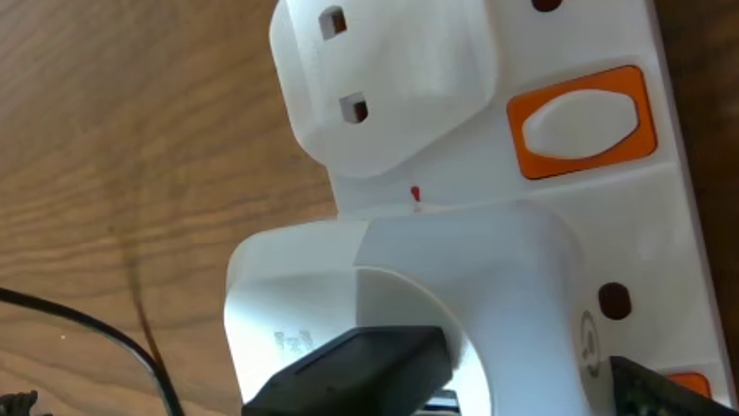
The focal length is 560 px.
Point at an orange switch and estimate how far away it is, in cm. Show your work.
Location: (573, 127)
Edges: (571, 78), (592, 167)
Size in pixels = sqrt((592 - 571)^2 + (167 - 78)^2) = 91 px
True size ≈ 1.6 cm
Distance = focal length * true size / size in pixels = 560 * 1.6 / 91 = 9.8 cm
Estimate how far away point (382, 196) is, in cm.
12.0
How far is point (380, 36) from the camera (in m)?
0.11
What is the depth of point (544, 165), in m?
0.10
